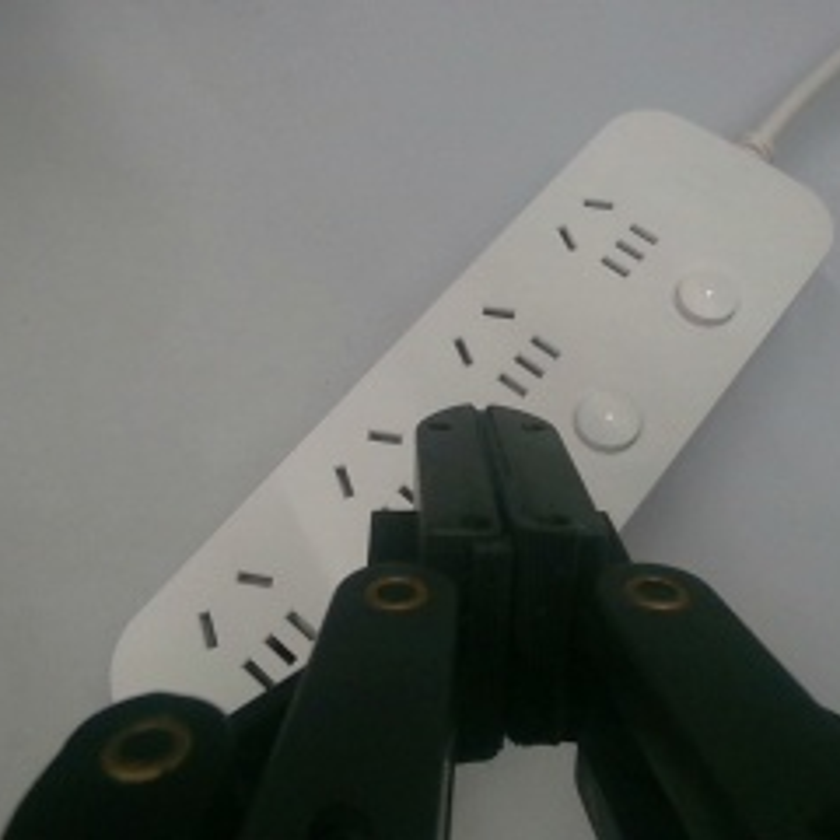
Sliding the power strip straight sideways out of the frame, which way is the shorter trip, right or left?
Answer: Right.
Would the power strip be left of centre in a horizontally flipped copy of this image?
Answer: Yes.
